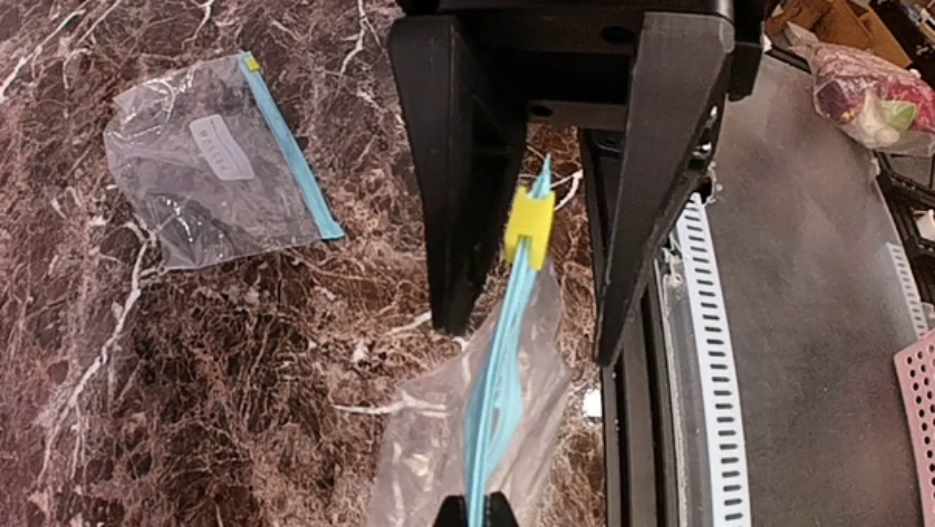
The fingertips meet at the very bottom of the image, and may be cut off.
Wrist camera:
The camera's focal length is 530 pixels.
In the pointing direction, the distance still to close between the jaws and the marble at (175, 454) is 12.6 centimeters.
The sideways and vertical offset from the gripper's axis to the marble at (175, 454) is 17.5 centimeters left and 14.1 centimeters down.
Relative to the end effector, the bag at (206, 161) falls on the left.
